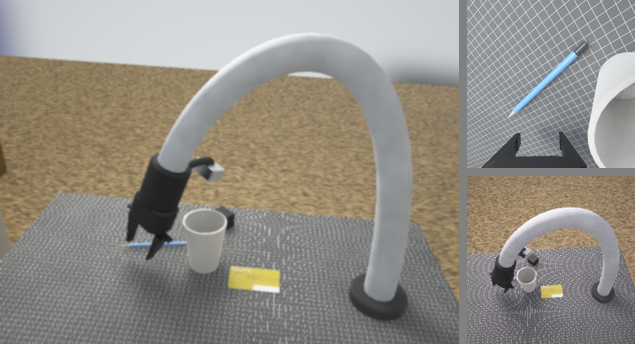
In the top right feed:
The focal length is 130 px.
Looking at this photo, what's the depth of pixel (495, 147)?
(A) 12.0 centimetres
(B) 6.3 centimetres
(C) 44.4 centimetres
(D) 23.1 centimetres
(D)

need distance the pen at (551, 76) to pixel (495, 147)
(A) 17.6 centimetres
(B) 9.4 centimetres
(A)

What's the length of the vector from pixel (499, 31) to pixel (518, 62)?
(A) 4.1 centimetres
(B) 7.3 centimetres
(C) 23.1 centimetres
(D) 13.0 centimetres
(A)

how far is it pixel (515, 107) to pixel (596, 157)
(A) 24.3 centimetres
(B) 13.3 centimetres
(B)

Is the camera closer to pixel (475, 123) than to the pen at (551, 76)?
(A) Yes
(B) No
(B)

Of the two, pixel (499, 31) and pixel (596, 157), which one is farther back?
(A) pixel (499, 31)
(B) pixel (596, 157)
(A)

